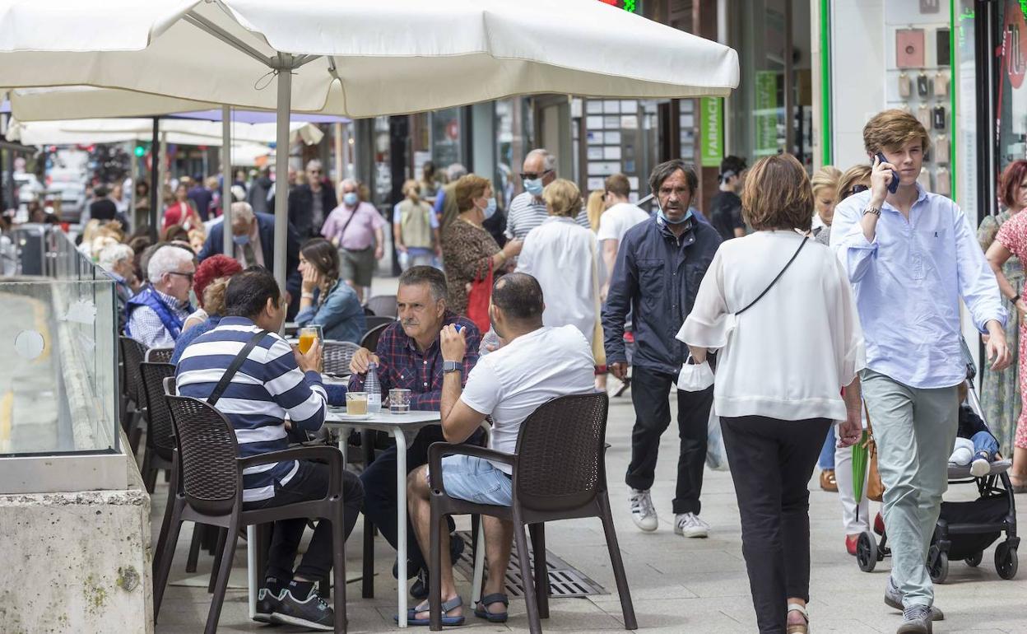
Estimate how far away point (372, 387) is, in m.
11.935
